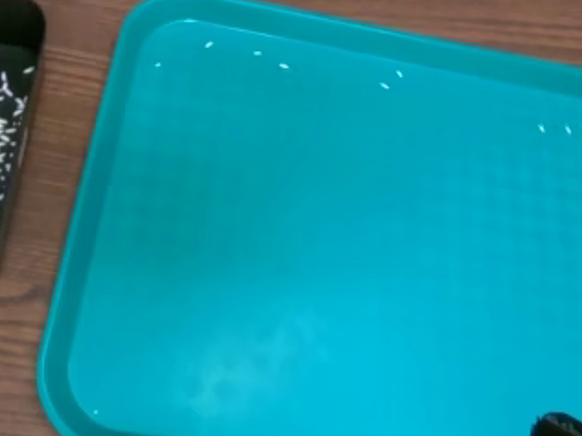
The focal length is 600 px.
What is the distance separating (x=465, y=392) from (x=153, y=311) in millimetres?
185

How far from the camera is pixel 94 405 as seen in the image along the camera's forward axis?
306 millimetres

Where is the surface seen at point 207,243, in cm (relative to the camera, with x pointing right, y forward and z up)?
(-5.0, 35.3, -1.5)

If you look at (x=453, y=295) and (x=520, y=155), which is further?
(x=520, y=155)

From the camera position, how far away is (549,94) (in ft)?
1.482

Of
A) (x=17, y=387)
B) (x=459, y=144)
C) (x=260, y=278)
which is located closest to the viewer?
(x=17, y=387)

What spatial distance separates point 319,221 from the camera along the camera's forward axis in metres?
0.374

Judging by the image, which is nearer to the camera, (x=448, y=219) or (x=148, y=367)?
(x=148, y=367)

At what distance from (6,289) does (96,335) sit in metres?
0.057

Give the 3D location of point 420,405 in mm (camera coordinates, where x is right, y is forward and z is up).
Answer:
(73, 345, -107)

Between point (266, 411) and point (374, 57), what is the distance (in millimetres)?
253

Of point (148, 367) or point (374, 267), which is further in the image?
point (374, 267)

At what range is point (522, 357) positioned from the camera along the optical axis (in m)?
0.370

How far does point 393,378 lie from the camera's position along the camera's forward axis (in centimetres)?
34.7

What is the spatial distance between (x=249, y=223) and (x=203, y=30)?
14.3 cm

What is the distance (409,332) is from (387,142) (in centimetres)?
12.7

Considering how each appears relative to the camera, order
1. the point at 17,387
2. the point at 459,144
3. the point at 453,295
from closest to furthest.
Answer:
the point at 17,387, the point at 453,295, the point at 459,144

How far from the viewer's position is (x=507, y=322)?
14.80 inches

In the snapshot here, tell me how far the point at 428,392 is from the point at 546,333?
0.089 meters

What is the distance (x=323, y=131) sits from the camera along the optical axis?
0.398 meters

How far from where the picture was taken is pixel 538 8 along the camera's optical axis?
489mm

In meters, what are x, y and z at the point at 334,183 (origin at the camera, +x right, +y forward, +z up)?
(0.027, 0.386, 0.022)

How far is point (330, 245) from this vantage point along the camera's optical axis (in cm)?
37.0
